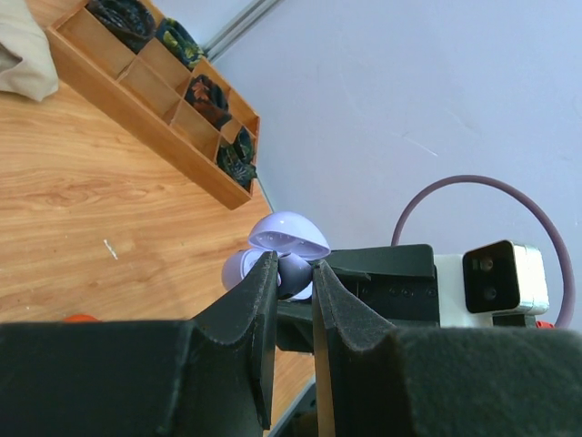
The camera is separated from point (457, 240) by 68 centimeters.
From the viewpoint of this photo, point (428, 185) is 69 centimeters away.
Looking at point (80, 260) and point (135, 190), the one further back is point (135, 190).
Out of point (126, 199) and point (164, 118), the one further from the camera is point (164, 118).
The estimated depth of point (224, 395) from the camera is 5 centimeters.
